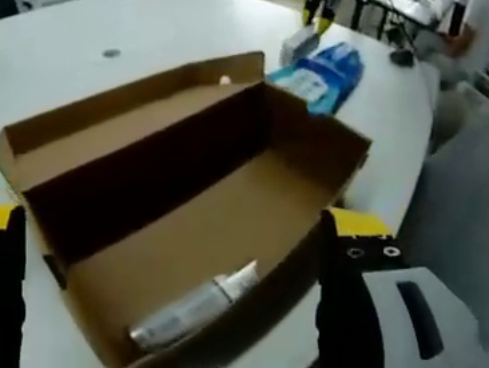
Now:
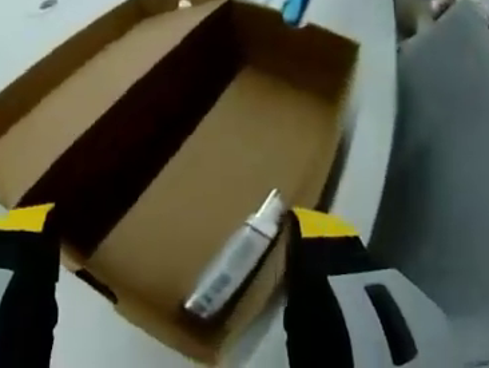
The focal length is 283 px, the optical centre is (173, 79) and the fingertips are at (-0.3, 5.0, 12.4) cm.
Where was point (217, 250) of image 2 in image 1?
[180, 295]
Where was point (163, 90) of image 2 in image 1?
[182, 146]
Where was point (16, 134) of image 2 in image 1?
[46, 150]
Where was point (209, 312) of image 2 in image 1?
[147, 344]
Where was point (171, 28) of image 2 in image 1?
[205, 98]
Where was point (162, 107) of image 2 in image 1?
[177, 162]
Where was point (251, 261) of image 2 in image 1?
[205, 315]
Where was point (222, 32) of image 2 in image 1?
[251, 112]
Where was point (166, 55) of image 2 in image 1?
[187, 117]
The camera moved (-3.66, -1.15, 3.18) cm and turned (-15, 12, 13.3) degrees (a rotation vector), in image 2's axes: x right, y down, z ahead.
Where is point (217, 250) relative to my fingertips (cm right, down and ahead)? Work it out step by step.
Match in image 1: (180, 295)
Lens distortion: too large to triangulate
Depth by eye ≈ 20.1 cm
Right of the camera ≈ 3.6 cm
Down from the camera ≈ 14.1 cm
From the fingertips = (right, down, depth) - fingertips = (3.6, 14.1, 20.1) - (-0.3, 5.0, 12.4) = (3.9, 9.1, 7.7) cm
Between the fingers? no
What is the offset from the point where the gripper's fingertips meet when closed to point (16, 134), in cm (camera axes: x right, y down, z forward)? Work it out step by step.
Match in image 1: (46, 150)
Lens distortion: too large to triangulate
Depth by eye ≈ 25.5 cm
Right of the camera ≈ -16.1 cm
Down from the camera ≈ 5.6 cm
From the fingertips = (right, down, depth) - fingertips = (-16.1, 5.6, 25.5) - (-0.3, 5.0, 12.4) = (-15.8, 0.6, 13.1) cm
Between the fingers? no
